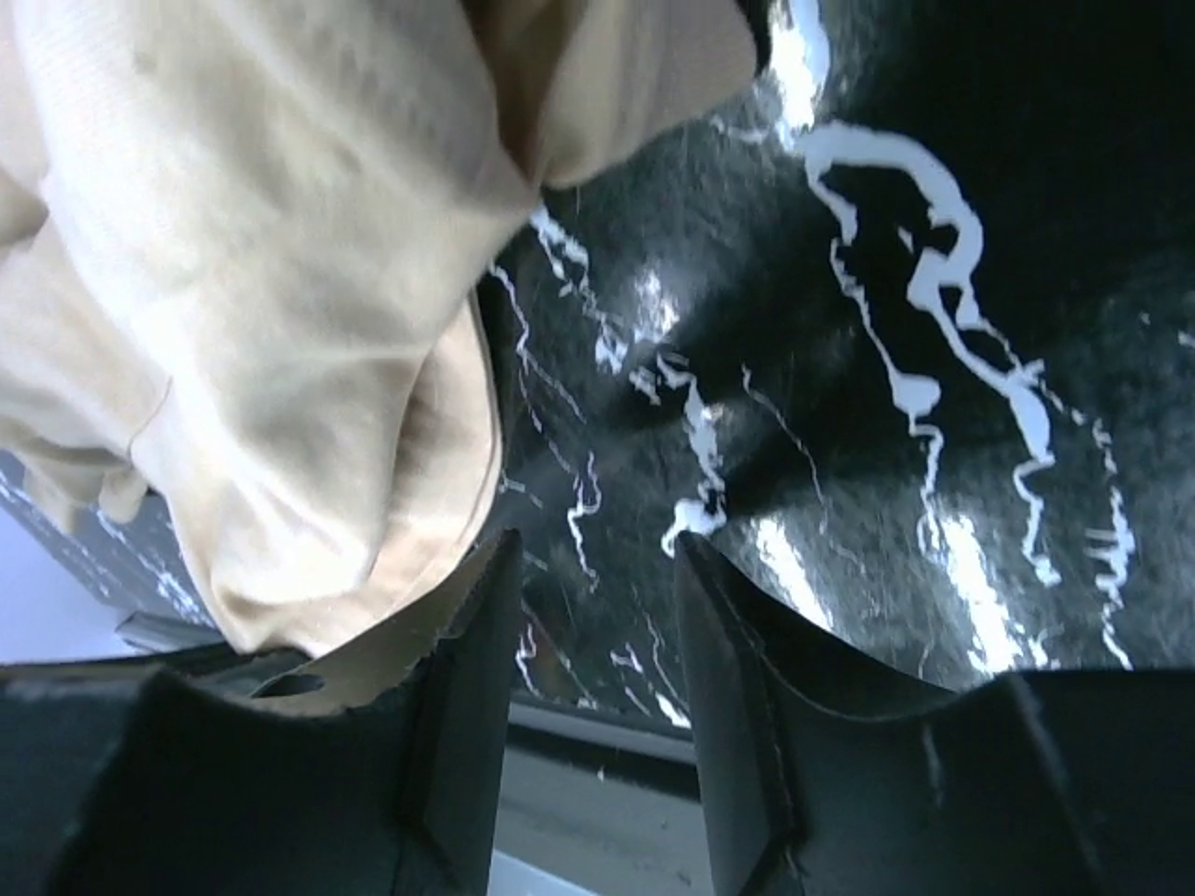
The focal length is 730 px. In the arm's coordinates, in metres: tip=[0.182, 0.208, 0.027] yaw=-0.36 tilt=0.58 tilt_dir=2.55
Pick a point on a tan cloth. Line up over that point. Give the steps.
Tan cloth: at (309, 391)
Spot straight below the gripper: (637, 502)
Error right in the image ≈ -0.048 m
Error up in the image ≈ 0.036 m
Image right, in the arm's axes = (cos(yaw), sin(yaw)) = (cos(-0.36), sin(-0.36)) = (0.936, -0.352)
Image up, in the arm's axes = (-sin(yaw), cos(yaw)) = (0.352, 0.936)
Move = error right × image right + error up × image up = -0.048 × (0.936, -0.352) + 0.036 × (0.352, 0.936) = (-0.032, 0.051) m
New position = tip + move = (0.182, 0.208) + (-0.032, 0.051) = (0.150, 0.259) m
Length of the move = √((-0.032)² + 0.051²) = 0.060 m
Already lined up (within 0.02 m)? 0.060 ≥ 0.02, so no
